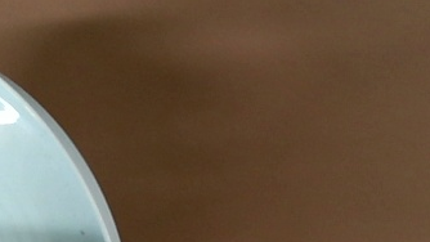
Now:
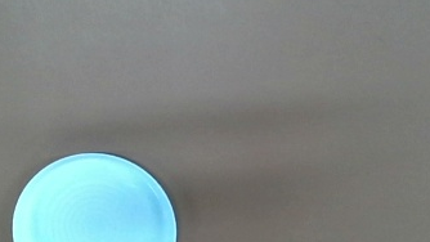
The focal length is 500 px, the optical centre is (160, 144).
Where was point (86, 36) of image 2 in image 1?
out of view
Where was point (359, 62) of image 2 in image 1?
out of view
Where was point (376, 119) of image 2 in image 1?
out of view
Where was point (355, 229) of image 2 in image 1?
out of view
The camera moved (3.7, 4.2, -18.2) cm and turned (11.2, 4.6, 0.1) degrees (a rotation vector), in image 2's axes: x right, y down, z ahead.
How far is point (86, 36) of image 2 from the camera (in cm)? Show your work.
In image 1: out of view, so can't triangulate
Depth: about 53.9 cm
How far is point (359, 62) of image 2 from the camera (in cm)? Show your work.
In image 1: out of view, so can't triangulate
Depth: about 54.3 cm
